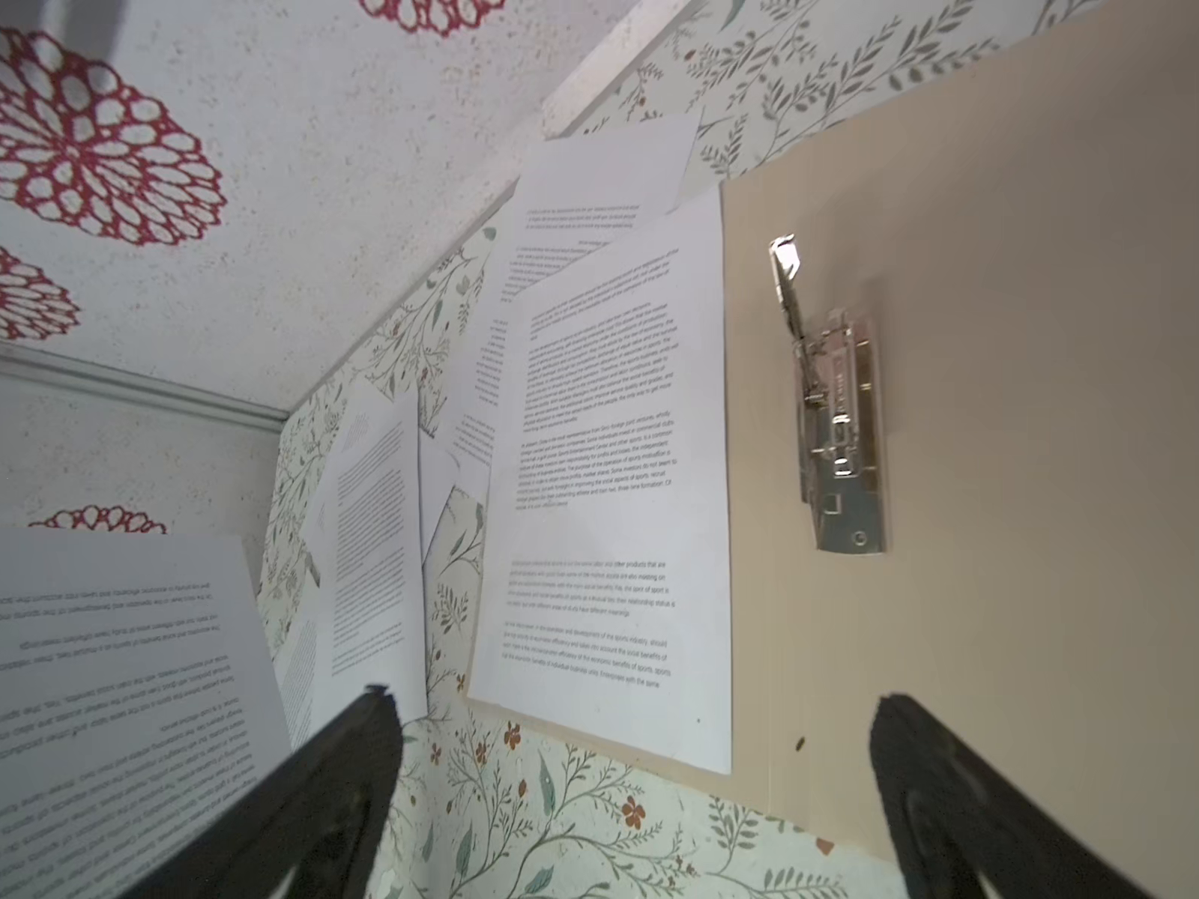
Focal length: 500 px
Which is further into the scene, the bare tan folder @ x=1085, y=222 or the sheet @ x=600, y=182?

sheet

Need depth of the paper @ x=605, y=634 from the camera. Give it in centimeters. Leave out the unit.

29.4

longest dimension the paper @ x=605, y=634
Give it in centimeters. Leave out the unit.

29.7

